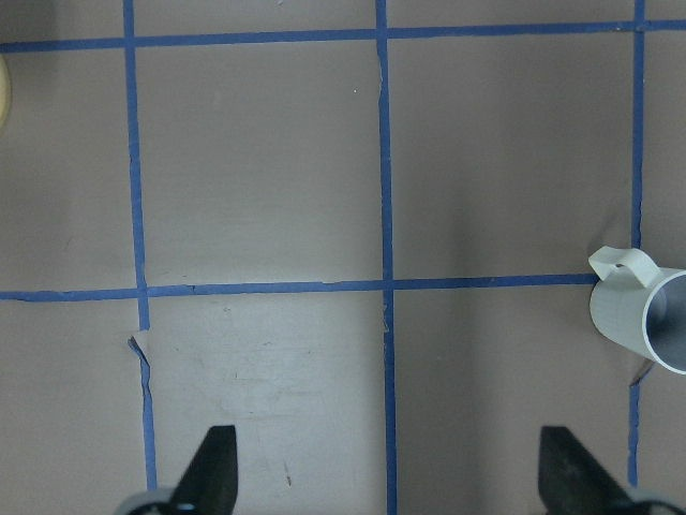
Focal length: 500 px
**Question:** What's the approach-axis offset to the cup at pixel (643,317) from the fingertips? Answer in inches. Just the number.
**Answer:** 9.1

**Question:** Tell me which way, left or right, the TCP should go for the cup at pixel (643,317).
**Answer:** right

